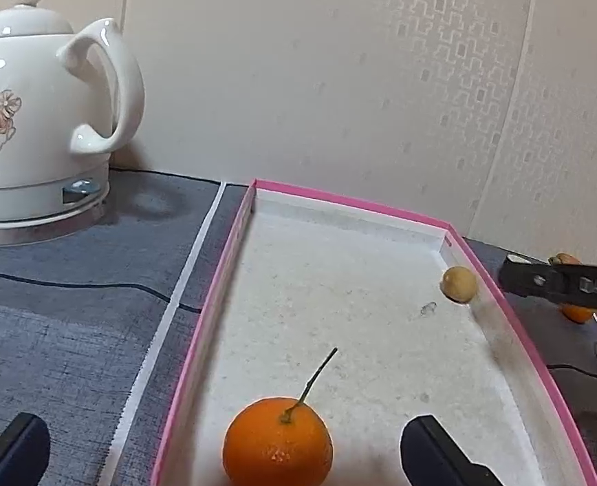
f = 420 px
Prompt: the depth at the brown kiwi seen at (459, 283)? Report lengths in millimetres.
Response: ~298mm.

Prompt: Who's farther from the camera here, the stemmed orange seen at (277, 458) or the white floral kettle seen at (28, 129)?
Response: The white floral kettle.

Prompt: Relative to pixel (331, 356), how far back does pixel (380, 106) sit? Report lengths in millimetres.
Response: ~173mm.

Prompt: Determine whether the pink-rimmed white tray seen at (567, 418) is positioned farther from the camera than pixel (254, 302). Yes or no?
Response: No.

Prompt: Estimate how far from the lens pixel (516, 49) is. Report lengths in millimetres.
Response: ~362mm.

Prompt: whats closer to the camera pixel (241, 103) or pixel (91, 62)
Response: Pixel (91, 62).

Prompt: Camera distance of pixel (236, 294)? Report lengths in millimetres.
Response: ~252mm.

